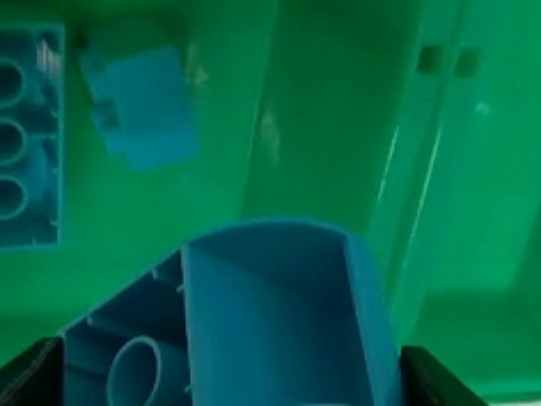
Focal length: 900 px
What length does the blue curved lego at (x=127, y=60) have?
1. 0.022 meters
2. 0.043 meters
2
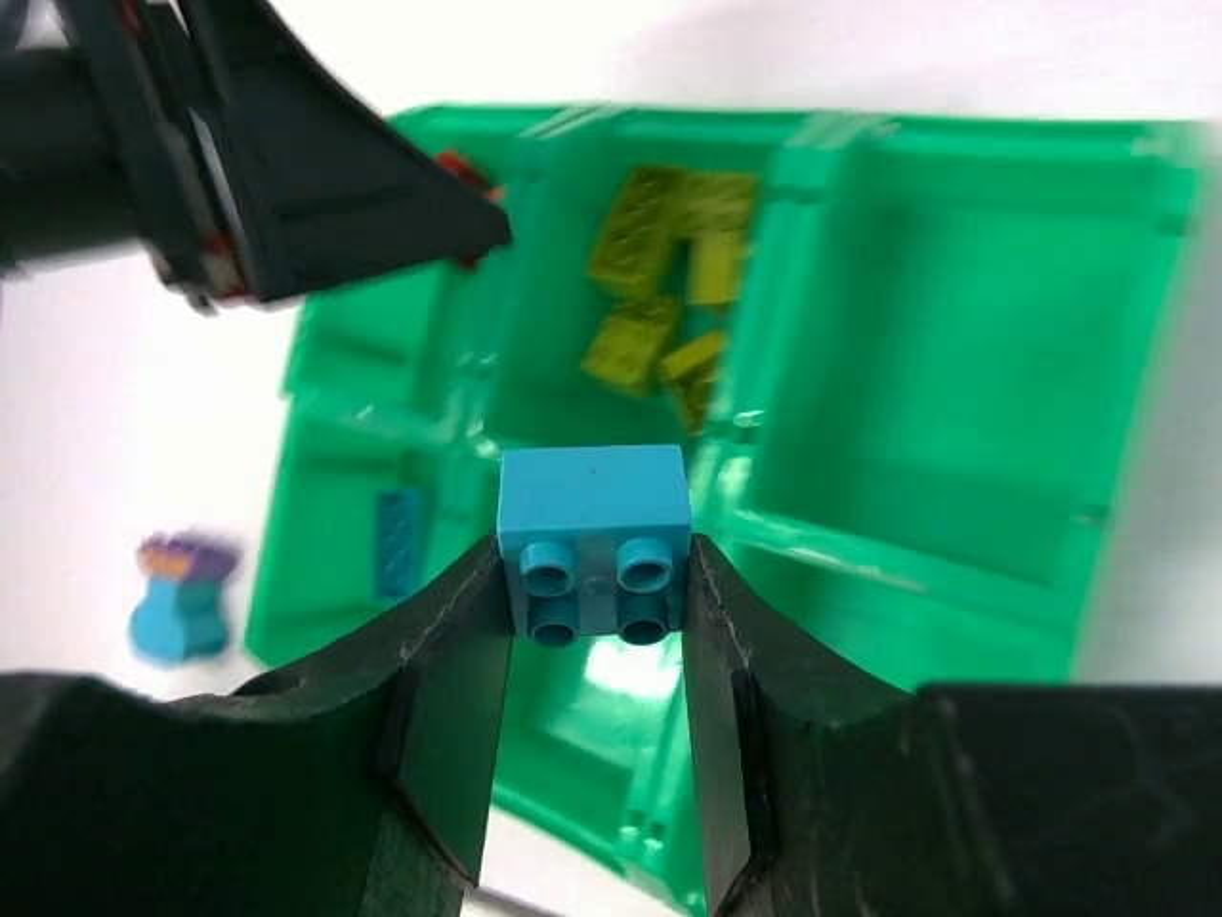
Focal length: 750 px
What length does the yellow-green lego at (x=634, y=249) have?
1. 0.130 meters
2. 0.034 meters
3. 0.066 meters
3
